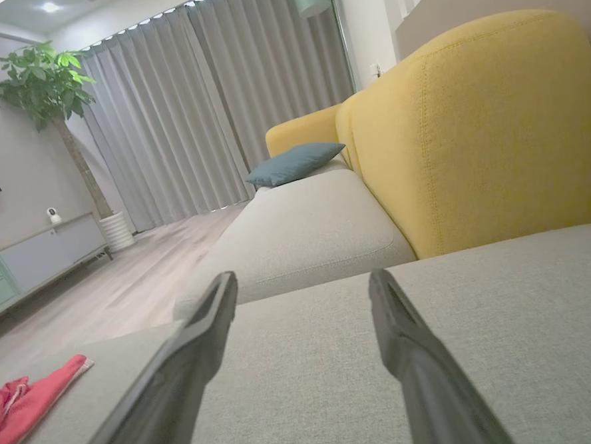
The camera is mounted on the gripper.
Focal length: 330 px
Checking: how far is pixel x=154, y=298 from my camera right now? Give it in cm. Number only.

175.8

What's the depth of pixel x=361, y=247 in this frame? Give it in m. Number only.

0.677

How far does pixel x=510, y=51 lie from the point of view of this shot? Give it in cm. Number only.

49.4

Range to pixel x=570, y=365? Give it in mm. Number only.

230

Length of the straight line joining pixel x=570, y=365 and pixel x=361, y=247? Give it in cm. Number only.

45.7

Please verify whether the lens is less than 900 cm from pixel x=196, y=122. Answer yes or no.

yes

